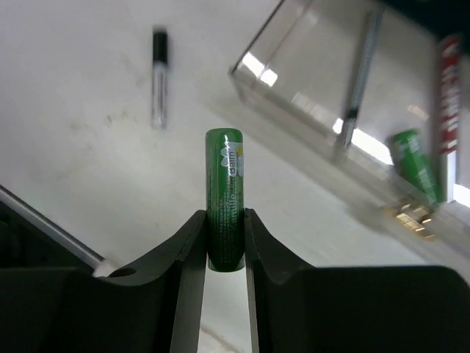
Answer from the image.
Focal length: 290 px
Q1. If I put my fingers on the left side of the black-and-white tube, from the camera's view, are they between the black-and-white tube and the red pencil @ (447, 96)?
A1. no

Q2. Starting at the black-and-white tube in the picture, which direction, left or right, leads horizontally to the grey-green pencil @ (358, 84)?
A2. right

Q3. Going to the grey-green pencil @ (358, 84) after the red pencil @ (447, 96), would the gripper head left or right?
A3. left

